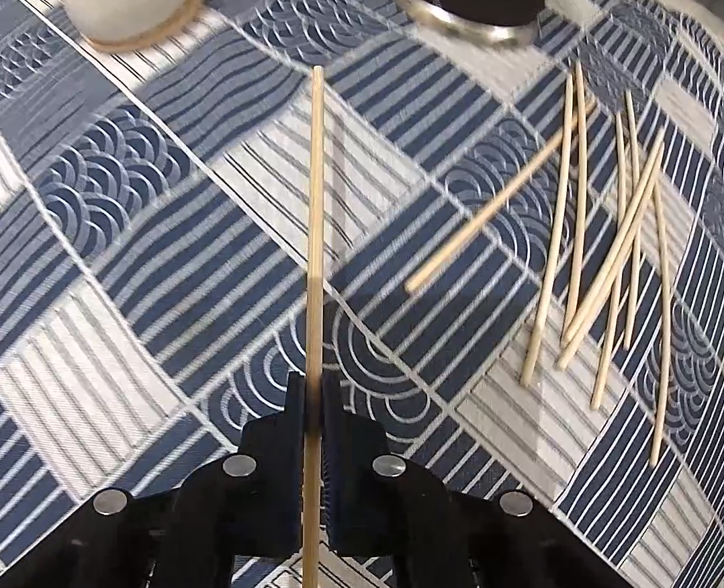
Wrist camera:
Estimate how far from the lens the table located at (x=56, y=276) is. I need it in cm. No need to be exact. Somewhere near 16 centimeters.
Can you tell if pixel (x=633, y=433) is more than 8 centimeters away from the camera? yes
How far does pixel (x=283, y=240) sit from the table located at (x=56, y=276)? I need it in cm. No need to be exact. Around 11 centimeters.
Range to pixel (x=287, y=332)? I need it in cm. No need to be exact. The depth is 17 centimeters.
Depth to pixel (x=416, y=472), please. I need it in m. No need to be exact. Estimated at 0.08 meters.
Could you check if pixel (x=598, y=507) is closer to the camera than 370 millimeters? yes
